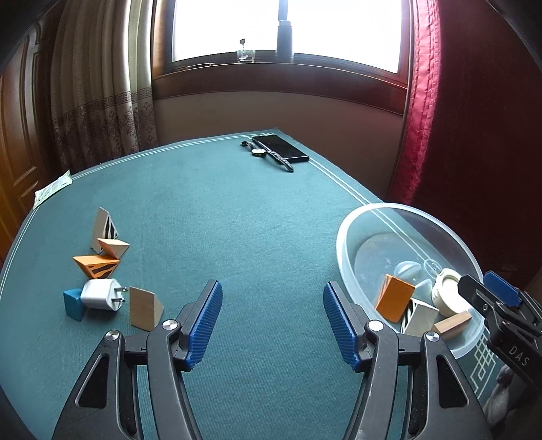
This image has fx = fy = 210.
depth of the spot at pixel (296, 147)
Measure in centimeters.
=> 48.7 cm
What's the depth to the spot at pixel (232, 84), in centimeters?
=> 62.1 cm
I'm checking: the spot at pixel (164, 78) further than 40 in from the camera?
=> no
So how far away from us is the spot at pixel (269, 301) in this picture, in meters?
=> 0.186 m
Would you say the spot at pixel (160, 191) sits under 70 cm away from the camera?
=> yes
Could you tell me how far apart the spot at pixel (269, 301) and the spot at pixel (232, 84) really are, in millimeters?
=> 751 mm
